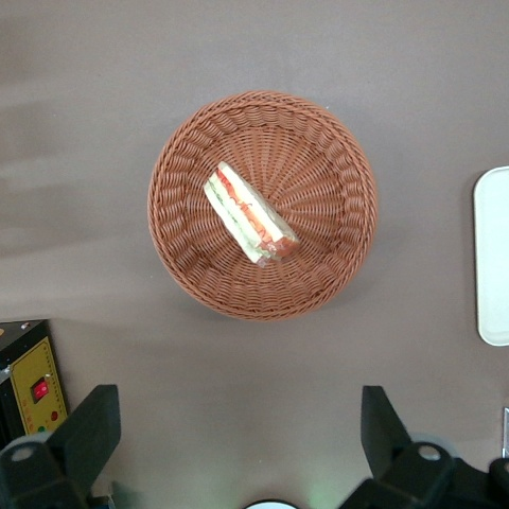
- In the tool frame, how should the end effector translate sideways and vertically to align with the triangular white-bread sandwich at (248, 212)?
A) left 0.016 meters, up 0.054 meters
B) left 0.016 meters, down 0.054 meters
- A
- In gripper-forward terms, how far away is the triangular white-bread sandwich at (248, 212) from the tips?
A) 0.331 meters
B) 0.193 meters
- A
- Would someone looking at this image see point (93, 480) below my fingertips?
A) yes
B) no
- A
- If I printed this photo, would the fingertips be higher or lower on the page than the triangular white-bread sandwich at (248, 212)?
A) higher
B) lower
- B
